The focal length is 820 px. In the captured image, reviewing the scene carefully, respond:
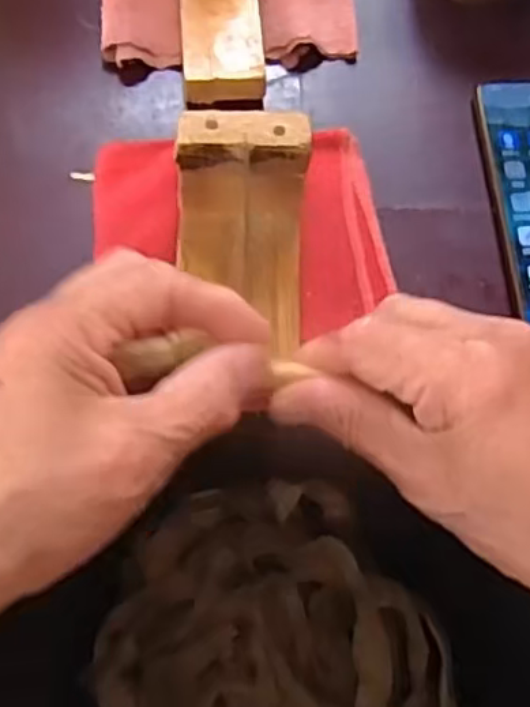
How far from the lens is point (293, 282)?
15.90 inches

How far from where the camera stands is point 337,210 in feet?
1.428

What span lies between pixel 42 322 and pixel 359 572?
481 mm

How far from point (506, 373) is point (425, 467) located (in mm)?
41

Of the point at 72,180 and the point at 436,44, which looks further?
the point at 436,44

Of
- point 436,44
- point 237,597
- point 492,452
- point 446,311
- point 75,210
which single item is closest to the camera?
point 492,452

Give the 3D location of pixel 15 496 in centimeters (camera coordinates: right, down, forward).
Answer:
(-6.9, 3.8, 23.7)

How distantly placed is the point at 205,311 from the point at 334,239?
166 mm

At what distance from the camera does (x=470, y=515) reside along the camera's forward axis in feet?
0.885

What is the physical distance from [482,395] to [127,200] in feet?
0.785

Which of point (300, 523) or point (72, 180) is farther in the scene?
point (300, 523)

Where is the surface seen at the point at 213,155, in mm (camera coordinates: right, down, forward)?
(-23, -89, 358)

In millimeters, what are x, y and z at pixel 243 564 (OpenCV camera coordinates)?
(-17, 164, 689)

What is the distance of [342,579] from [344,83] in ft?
1.327

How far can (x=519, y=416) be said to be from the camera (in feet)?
0.839

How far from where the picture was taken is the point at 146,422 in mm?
254

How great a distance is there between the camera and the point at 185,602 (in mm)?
676

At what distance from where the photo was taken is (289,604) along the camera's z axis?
0.688 metres

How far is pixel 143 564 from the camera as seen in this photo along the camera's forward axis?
2.221 feet

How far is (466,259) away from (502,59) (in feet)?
0.454

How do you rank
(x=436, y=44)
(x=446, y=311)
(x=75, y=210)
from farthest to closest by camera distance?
1. (x=436, y=44)
2. (x=75, y=210)
3. (x=446, y=311)

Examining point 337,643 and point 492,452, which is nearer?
point 492,452

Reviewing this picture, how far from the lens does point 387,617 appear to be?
69.9cm
